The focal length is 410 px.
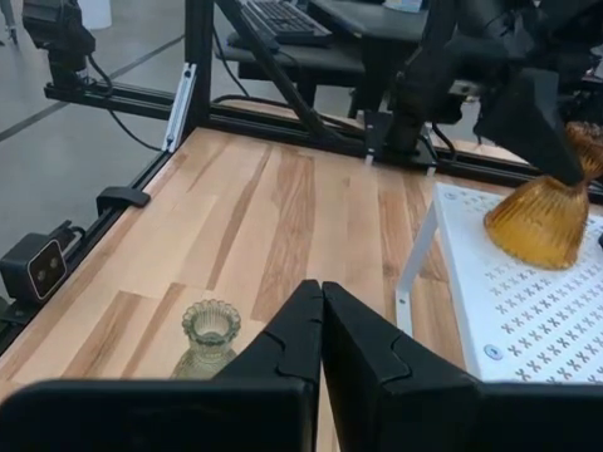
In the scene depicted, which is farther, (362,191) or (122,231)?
(362,191)

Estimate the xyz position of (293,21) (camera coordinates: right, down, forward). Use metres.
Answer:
(-0.024, -0.562, 1.120)

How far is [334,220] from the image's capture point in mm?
562

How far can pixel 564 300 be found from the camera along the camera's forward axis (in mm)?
276

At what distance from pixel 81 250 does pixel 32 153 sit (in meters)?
2.203

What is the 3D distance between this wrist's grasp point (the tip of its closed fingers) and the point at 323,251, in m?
0.393

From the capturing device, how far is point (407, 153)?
71.9 cm

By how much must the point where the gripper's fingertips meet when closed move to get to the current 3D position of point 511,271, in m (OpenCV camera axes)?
(0.142, 0.013, 0.183)

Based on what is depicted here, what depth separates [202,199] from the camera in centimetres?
55.0

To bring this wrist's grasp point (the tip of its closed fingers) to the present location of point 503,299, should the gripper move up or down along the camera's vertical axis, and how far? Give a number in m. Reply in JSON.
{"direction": "down", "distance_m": 0.028}

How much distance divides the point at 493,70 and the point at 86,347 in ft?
1.285

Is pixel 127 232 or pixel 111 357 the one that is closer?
pixel 111 357

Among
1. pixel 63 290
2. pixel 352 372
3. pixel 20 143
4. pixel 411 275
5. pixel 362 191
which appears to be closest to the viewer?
pixel 352 372

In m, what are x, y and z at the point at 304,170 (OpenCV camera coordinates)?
(0.004, -0.091, 0.663)

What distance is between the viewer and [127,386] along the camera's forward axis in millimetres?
34

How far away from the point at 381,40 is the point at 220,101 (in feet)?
1.409

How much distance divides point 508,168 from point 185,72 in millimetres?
597

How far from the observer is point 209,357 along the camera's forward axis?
278 millimetres

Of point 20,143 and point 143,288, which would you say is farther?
point 20,143

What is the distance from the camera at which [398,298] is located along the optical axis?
452mm

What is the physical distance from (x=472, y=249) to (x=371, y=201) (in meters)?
0.316

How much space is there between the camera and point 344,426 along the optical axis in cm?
7.8

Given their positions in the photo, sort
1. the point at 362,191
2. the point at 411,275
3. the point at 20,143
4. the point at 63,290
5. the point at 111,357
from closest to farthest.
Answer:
the point at 111,357, the point at 63,290, the point at 411,275, the point at 362,191, the point at 20,143

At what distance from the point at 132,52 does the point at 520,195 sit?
3.955m

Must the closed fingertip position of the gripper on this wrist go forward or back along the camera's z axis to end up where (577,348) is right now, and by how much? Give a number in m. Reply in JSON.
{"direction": "forward", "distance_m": 0.132}

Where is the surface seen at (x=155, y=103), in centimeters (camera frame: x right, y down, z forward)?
(-27.4, -22.9, 74.8)

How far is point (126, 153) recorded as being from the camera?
229.9cm
